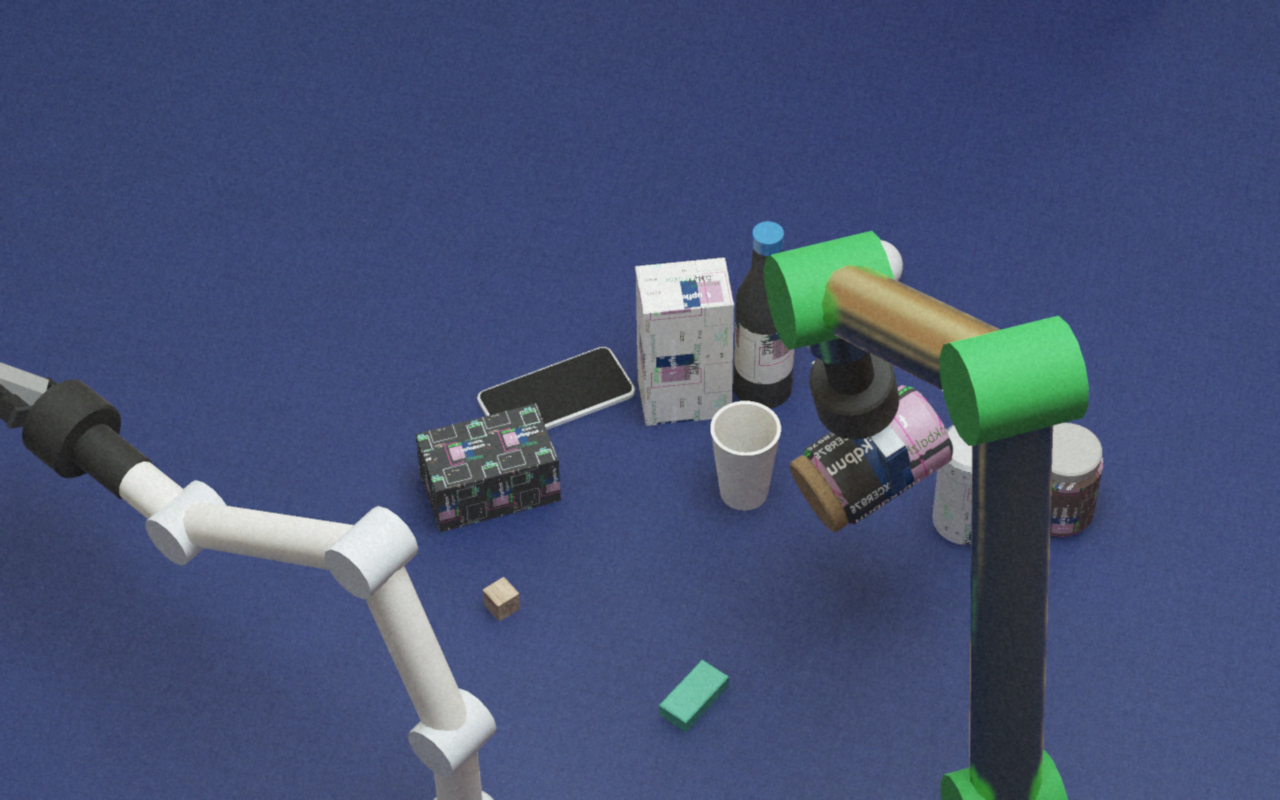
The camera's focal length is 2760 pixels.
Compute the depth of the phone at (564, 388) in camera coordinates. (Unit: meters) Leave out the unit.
2.85
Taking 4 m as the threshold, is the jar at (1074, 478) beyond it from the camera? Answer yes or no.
No.
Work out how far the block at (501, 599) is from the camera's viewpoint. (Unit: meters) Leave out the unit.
2.65
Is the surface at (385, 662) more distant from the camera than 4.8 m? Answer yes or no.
No.
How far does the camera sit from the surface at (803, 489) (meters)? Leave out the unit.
2.52
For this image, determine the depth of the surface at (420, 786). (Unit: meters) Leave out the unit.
2.55
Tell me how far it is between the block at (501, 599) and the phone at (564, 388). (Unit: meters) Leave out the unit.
0.29
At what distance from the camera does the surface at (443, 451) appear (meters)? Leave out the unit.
2.72
